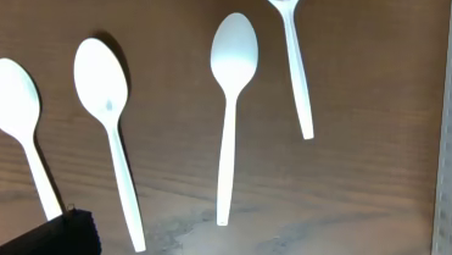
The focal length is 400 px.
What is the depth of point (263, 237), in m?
0.316
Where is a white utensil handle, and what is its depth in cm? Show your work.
Pixel: (130, 208)
Opposite edges: (112, 127), (140, 251)
Size in the image = sqrt((140 - 112)**2 + (251 - 127)**2) = 127 px
Physical size ~ 10.0 cm
Distance from the camera = focal length * physical size / size in the image = 400 * 10.0 / 127 = 31.5 cm
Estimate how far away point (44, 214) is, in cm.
30.7
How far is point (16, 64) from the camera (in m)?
0.309
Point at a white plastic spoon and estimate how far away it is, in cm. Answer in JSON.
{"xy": [233, 50], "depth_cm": 31.5}
